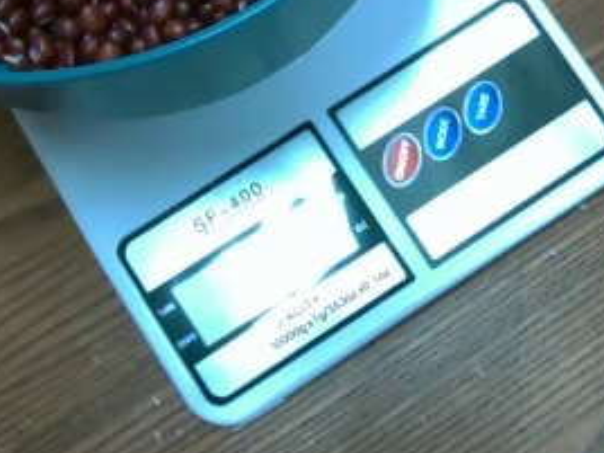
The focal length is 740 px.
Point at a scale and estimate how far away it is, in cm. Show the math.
Location: (289, 210)
Edge pixels: (112, 281), (544, 7)
Size in the image = sqrt((544 - 112)**2 + (281 - 7)**2) = 512 px
True size ~ 15.1 cm
Distance = focal length * true size / size in the image = 740 * 15.1 / 512 = 21.8 cm
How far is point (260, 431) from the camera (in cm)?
21.8
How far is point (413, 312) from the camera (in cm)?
22.3
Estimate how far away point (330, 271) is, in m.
0.210
